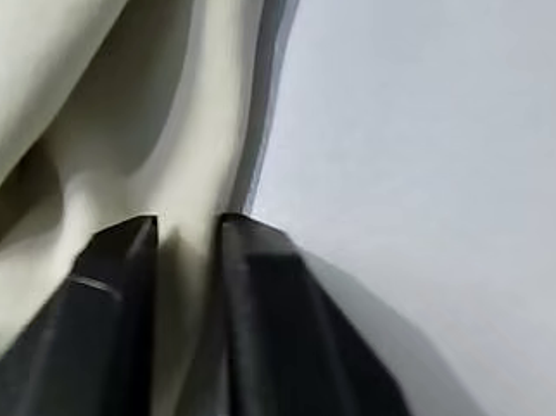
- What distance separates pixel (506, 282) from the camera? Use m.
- Around 0.081 metres.
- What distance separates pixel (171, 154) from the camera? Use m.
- Around 0.098 metres.
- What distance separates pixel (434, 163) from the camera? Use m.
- Around 0.089 metres.
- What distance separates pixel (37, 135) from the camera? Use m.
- Around 0.093 metres.
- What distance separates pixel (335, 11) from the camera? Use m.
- Around 0.102 metres.
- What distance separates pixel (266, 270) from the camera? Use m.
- Around 0.079 metres.
